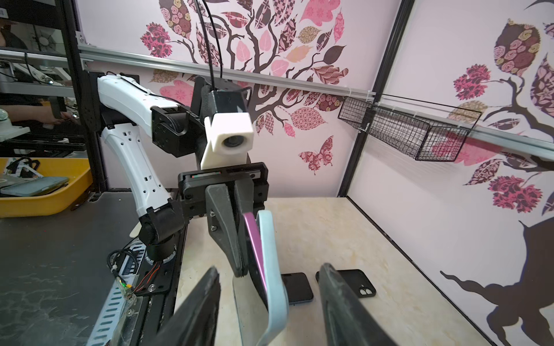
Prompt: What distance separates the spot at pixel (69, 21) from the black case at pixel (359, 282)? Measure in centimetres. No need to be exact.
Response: 101 cm

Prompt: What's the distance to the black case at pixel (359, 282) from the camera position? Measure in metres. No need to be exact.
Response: 0.53 m

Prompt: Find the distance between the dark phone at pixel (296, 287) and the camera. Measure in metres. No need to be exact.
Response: 0.48 m

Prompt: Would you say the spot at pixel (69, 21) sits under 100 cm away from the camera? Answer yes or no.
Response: yes

